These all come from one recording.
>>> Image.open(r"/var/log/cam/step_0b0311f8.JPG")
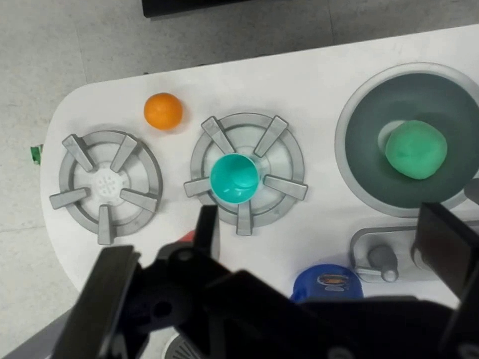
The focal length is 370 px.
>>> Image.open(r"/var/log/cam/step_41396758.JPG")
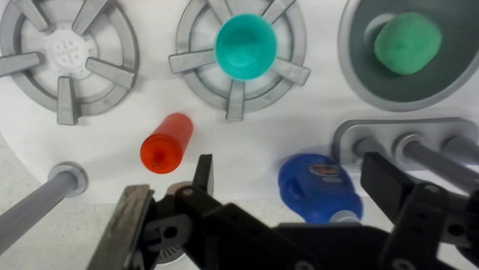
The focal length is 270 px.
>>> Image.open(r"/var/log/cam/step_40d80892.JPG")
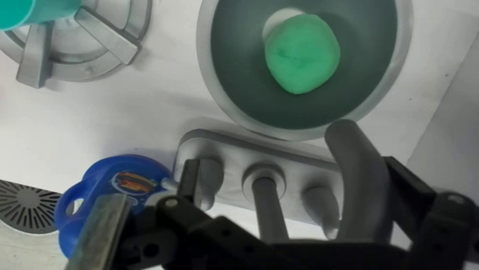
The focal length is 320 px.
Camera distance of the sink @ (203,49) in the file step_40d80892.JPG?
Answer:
It's about 247 mm away.
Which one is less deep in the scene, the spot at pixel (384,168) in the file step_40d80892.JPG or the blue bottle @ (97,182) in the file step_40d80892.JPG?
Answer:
Pretty sure it's the spot at pixel (384,168) in the file step_40d80892.JPG.
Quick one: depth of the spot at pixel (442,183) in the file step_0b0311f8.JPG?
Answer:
Looks like 394 mm.
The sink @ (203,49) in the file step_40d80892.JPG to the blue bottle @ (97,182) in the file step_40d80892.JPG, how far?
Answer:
It's about 127 mm.
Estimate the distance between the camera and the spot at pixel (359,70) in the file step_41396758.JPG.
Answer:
295 mm or so.
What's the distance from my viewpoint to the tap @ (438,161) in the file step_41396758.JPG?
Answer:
261 mm or so.
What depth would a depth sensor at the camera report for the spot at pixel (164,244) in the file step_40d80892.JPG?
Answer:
113 mm or so.
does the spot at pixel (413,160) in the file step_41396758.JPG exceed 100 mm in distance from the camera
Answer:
yes
